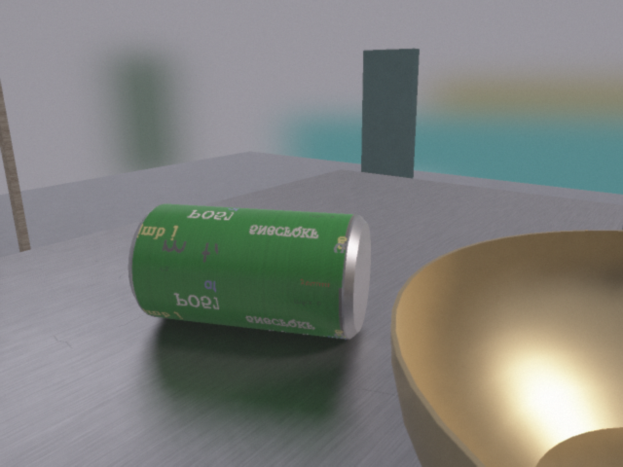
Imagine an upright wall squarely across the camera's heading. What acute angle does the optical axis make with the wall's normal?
About 17°.

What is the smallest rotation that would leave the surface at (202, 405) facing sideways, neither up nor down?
About 90°.

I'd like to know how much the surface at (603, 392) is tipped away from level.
About 37°.

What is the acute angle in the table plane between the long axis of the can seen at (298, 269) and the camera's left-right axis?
About 14°.

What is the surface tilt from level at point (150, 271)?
About 80°.

